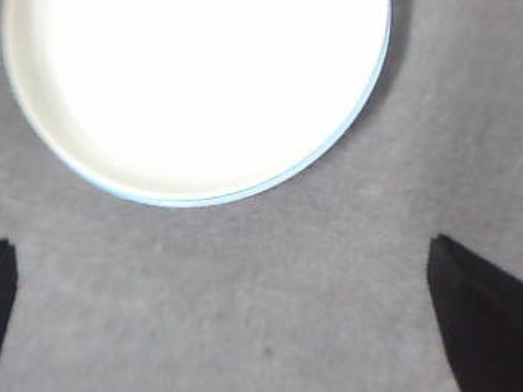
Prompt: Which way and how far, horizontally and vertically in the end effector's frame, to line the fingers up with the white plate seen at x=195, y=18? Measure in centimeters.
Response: 1.5 centimetres left; 2.6 centimetres down.

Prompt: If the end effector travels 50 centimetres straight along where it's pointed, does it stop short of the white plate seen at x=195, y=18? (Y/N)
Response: N.

